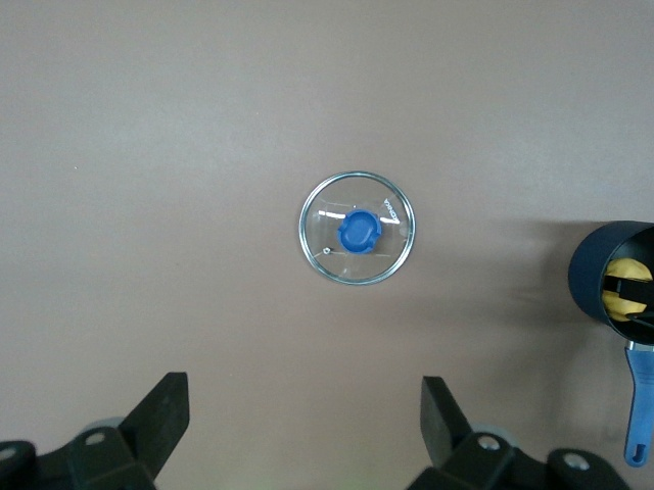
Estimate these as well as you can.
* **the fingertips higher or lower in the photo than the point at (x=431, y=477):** higher
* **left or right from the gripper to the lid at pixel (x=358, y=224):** right
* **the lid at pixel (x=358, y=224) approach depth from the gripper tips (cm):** 38.7
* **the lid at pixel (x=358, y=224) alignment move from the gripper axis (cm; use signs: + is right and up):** [4.8, 6.3]
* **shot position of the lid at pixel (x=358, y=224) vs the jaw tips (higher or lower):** higher
